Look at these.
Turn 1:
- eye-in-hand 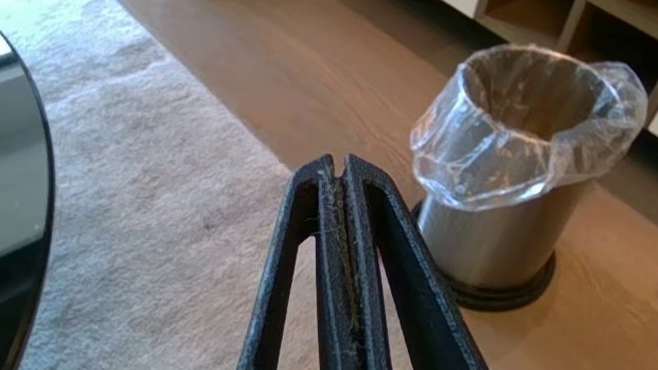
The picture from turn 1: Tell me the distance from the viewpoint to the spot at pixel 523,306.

The camera is 102.0cm from the spot at pixel 523,306.

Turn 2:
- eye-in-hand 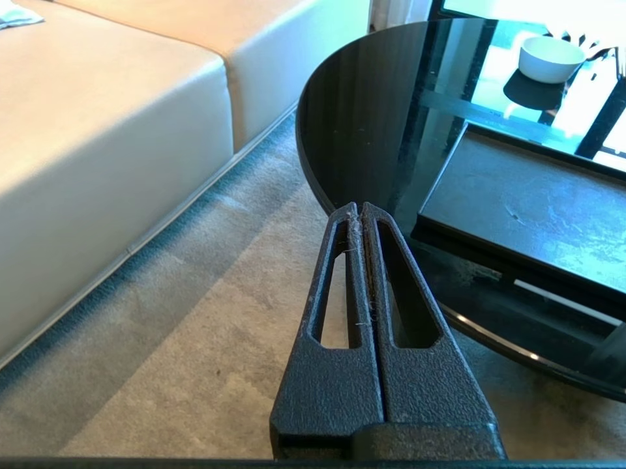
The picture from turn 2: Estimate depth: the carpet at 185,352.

The carpet at 185,352 sits about 87.8cm away.

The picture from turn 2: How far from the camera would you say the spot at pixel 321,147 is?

I'd say 63.4cm.

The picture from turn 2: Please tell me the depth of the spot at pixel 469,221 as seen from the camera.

Its depth is about 52.9cm.

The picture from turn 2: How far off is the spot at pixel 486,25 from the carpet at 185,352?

About 100.8cm, straight-line.

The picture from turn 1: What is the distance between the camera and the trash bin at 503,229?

The trash bin at 503,229 sits about 91.1cm away.

